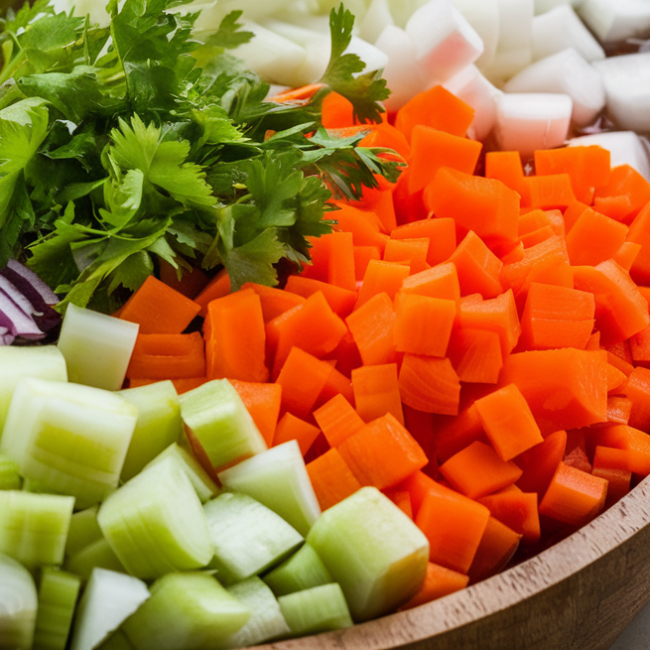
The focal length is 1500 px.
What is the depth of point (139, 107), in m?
0.264
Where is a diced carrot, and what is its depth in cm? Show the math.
Location: (561, 386)
Edges: (503, 367), (605, 400)
Apparent size = √((605 - 503)² + (400 - 367)²) = 107 px
Real size ≈ 1.8 cm
Depth = focal length · real size / apparent size = 1500 · 1.8 / 107 = 25.2 cm
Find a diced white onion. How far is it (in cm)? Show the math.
Location: (565, 82)
Edges: (525, 68), (604, 97)
Apparent size = √((604 - 525)² + (97 - 68)²) = 84 px
Real size ≈ 1.8 cm
Depth = focal length · real size / apparent size = 1500 · 1.8 / 84 = 32.1 cm
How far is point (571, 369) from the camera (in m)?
0.251
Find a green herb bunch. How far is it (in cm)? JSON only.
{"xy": [140, 146], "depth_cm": 25.3}
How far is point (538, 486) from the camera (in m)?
0.254
